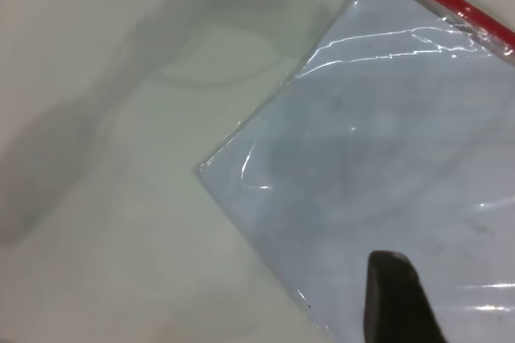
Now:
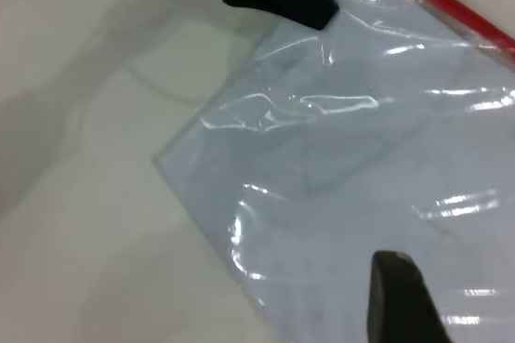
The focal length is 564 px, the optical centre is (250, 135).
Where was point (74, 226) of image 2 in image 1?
[124, 235]
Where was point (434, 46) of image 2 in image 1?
[466, 60]
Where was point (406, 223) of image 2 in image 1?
[445, 228]
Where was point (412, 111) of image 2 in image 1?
[447, 122]
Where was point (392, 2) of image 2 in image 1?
[424, 20]
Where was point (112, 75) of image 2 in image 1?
[156, 93]
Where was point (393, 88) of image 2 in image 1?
[428, 101]
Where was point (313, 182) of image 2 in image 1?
[353, 191]
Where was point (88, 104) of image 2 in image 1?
[134, 121]
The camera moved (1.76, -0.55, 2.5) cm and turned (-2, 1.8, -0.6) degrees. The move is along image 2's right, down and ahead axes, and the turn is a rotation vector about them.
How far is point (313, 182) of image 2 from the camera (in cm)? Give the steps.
Same point in image 1: (353, 191)
Lens distortion: small
Without the rotation = (353, 191) rotated by (2, -1.8, 0.6) degrees = (334, 172)
Shift in x = 334 - 313 = 21 px
Pixels from centre = 334 - 250 = 84 px
Depth = (focal length * move right - pixels from centre * move ahead) / shift = (564 * 1.76 - 84 * 2.5) / 21 = (992.64 - 210) / 21 = 782.64 / 21 = 37.3 cm
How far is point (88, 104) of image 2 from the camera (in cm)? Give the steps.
Same point in image 1: (134, 121)
Lens distortion: small
Without the rotation = (134, 121) rotated by (2, -1.8, 0.6) degrees = (115, 100)
Shift in x = 115 - 88 = 27 px
Pixels from centre = 115 - 250 = -135 px
Depth = (focal length * move right - pixels from centre * move ahead) / shift = (564 * 1.76 - (-135) * 2.5) / 27 = (992.64 - (-337.5)) / 27 = 1330.14 / 27 = 49.3 cm
